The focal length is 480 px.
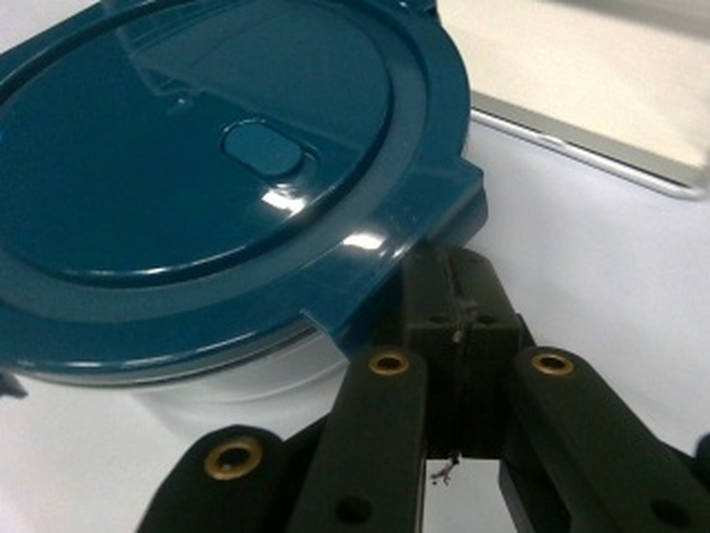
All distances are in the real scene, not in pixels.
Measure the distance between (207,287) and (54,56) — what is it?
5.05 inches

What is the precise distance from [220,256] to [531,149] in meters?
0.150

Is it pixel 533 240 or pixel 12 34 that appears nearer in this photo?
pixel 533 240

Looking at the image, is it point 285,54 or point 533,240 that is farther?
point 533,240

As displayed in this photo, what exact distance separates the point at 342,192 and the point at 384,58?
0.065 m

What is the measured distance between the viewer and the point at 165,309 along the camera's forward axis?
0.306 feet

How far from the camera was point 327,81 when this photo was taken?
0.137m

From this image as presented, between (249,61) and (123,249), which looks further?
(249,61)

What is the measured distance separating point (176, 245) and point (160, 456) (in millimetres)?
83

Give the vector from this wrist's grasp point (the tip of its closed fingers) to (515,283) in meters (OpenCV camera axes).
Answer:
(0.038, -0.001, 0.053)

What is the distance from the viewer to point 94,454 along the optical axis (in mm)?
154

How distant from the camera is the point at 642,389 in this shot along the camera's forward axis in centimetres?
13.9

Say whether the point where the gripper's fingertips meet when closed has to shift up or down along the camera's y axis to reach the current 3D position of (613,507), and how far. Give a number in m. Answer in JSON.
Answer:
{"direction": "down", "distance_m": 0.018}

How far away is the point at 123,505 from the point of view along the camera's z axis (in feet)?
0.474

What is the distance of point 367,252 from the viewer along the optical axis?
0.314 ft

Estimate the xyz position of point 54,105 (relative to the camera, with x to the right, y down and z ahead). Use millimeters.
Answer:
(-87, -47, 146)

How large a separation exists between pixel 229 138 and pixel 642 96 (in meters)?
0.164

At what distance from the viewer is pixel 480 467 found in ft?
0.439

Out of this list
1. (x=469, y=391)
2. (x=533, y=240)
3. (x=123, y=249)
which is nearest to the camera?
(x=469, y=391)

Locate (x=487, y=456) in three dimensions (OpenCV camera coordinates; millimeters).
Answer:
(22, 32, 80)

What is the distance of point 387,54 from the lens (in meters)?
0.151

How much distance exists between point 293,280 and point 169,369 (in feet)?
0.088

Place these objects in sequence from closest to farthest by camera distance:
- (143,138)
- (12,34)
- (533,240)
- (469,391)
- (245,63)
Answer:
(469,391) → (143,138) → (245,63) → (533,240) → (12,34)

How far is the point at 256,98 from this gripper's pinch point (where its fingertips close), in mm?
73

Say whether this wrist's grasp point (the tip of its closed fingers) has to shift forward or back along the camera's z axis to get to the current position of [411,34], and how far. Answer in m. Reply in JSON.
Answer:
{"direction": "forward", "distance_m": 0.040}

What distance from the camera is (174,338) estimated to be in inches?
3.51

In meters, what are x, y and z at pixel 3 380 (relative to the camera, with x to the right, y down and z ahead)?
(-0.068, 0.022, 0.099)
